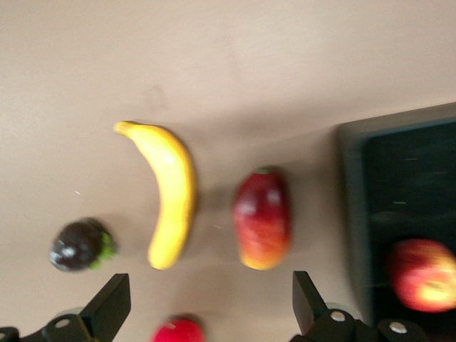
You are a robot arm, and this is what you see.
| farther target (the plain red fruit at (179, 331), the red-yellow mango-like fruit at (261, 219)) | plain red fruit |
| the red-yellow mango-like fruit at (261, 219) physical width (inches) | 2.4 |
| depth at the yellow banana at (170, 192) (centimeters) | 30.7 |
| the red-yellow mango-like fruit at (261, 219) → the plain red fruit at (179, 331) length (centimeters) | 21.4 |
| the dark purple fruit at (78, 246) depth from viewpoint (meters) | 0.326 |
